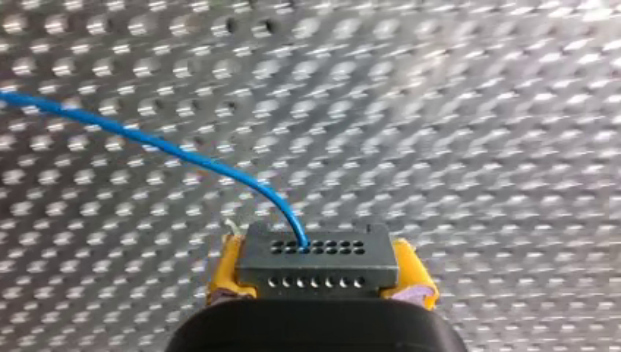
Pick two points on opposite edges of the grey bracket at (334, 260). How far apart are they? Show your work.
Physical size ~ 4.3 cm
Opposite edges: (239, 260), (394, 260)
Size in pixels = 394 - 239 = 155 px
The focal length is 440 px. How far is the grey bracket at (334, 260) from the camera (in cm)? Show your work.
Depth = focal length * physical size / size in pixels = 440 * 4.3 / 155 = 12.2 cm
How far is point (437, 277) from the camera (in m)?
0.285
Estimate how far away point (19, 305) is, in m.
0.284
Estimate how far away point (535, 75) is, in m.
0.230
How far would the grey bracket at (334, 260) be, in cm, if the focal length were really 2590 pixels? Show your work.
Depth = focal length * physical size / size in pixels = 2590 * 4.3 / 155 = 71.9 cm
